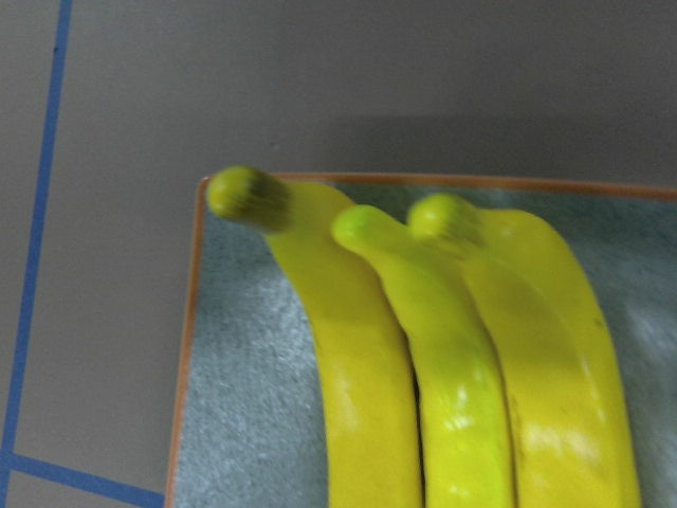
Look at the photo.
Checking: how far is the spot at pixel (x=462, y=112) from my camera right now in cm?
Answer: 25 cm.
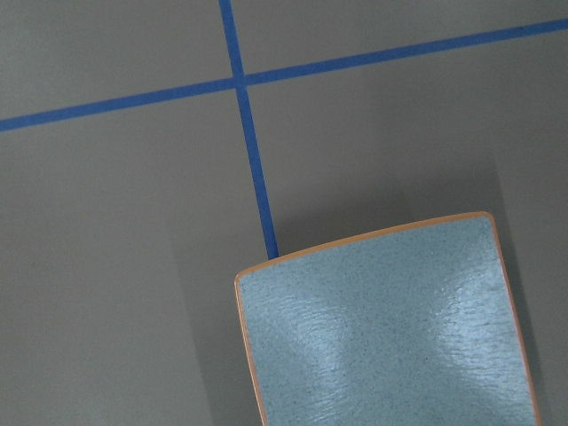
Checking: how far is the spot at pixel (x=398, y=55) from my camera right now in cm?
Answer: 40 cm.
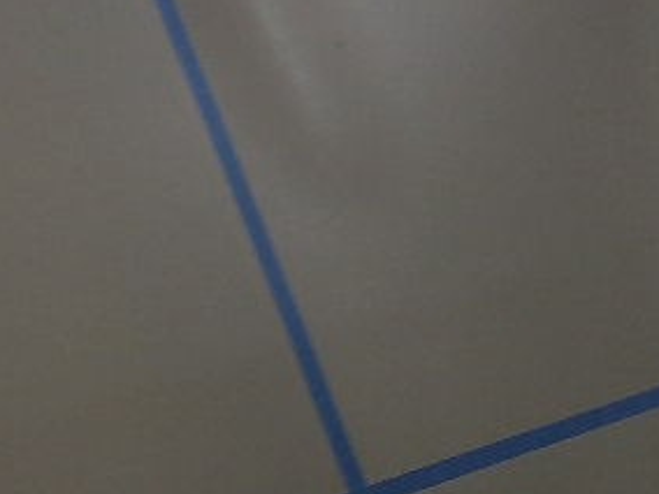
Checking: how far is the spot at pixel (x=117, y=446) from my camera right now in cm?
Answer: 48 cm.
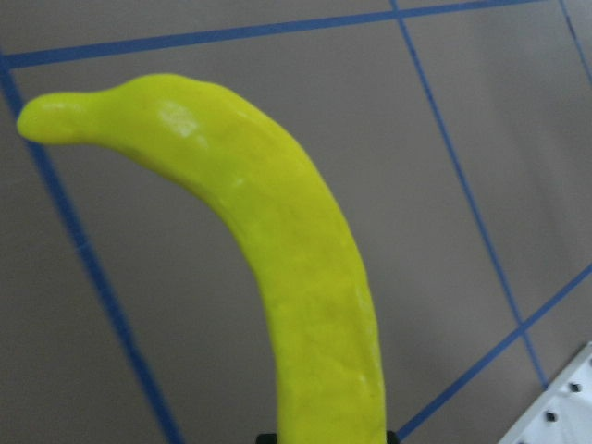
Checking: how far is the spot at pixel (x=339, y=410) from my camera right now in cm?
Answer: 12 cm.
